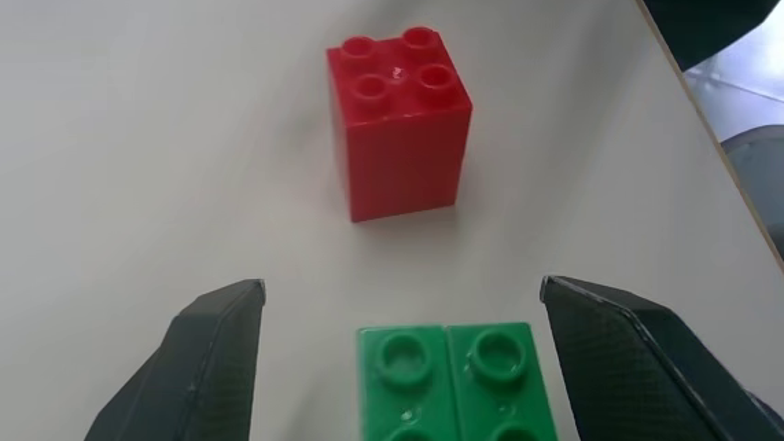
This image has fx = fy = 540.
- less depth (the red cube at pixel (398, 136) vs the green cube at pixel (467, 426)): the green cube
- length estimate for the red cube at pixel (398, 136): 4.6cm
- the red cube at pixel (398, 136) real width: 3.2cm
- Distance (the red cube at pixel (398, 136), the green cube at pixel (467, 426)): 7.1cm
